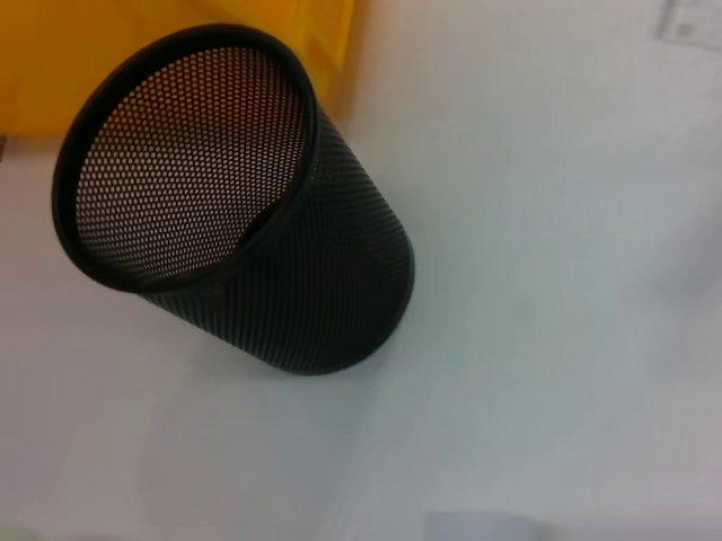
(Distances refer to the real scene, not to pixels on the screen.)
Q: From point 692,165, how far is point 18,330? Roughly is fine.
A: About 0.30 m
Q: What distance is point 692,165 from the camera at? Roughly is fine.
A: About 0.24 m
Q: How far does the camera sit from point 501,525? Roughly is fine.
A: About 0.22 m
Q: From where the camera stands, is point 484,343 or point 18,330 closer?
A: Point 484,343
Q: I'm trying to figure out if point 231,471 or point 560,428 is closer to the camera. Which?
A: Point 560,428
